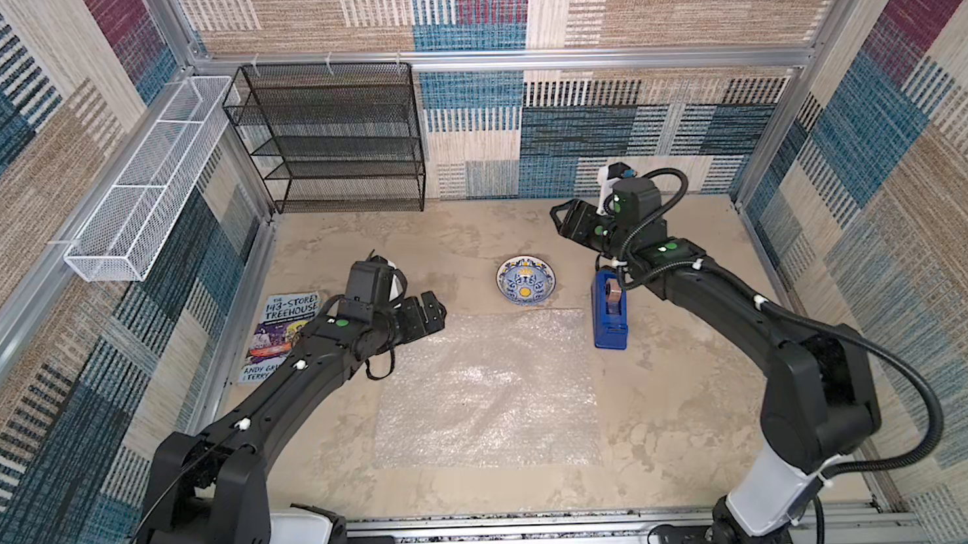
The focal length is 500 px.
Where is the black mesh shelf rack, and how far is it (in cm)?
(329, 137), 113.4 cm
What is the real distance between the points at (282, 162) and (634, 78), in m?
0.791
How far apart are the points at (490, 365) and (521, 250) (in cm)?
30.7
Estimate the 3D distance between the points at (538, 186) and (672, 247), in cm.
61.0
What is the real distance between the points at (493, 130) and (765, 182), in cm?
65.7
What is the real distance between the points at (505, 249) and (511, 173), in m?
0.197
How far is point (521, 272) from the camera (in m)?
1.068
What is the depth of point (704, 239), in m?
1.155
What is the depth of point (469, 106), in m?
1.071
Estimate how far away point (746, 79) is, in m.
1.027
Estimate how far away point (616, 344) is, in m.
0.970
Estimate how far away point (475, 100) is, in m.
1.057
